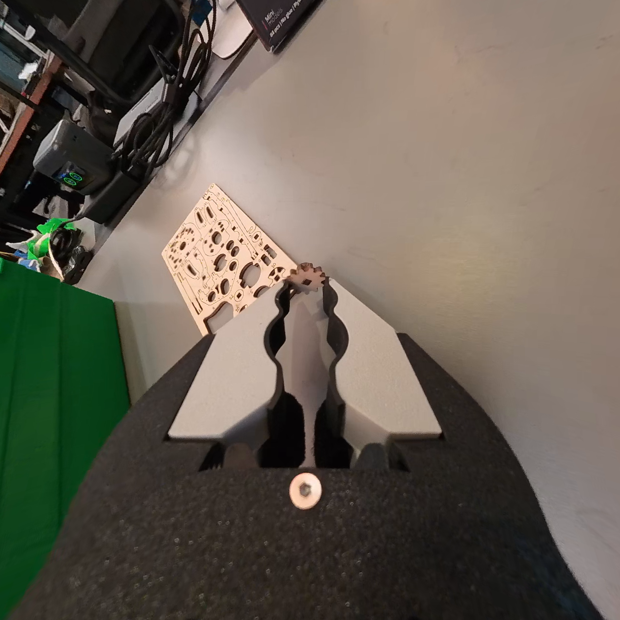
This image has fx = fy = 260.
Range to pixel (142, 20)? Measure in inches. Somewhere near 44.2 inches.
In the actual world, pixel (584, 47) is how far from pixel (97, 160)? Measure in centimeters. It's about 44.6 centimeters.
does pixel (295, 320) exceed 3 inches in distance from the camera Yep
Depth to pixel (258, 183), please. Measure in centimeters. Roughly 22.1 centimeters.
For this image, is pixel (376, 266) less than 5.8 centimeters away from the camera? Nope
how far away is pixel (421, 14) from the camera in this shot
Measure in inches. That's 6.9 inches.
